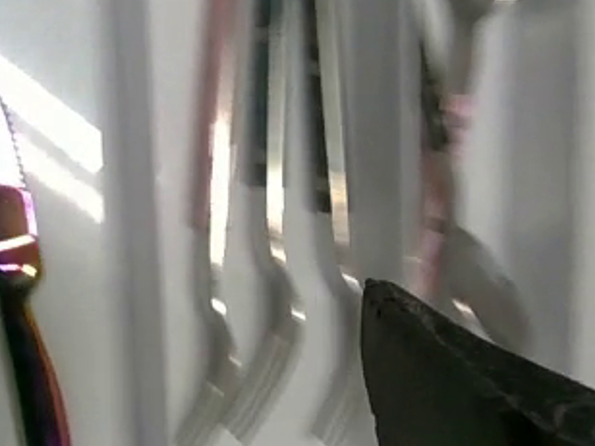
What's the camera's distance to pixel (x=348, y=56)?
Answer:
approx. 320 mm
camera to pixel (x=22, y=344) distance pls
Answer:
approx. 260 mm
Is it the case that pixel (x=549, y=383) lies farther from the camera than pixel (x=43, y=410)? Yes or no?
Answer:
no
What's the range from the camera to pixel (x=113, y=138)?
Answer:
approx. 273 mm
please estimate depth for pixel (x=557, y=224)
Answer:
approx. 363 mm
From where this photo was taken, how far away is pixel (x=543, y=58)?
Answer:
approx. 360 mm
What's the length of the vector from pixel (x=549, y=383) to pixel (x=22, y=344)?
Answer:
approx. 207 mm
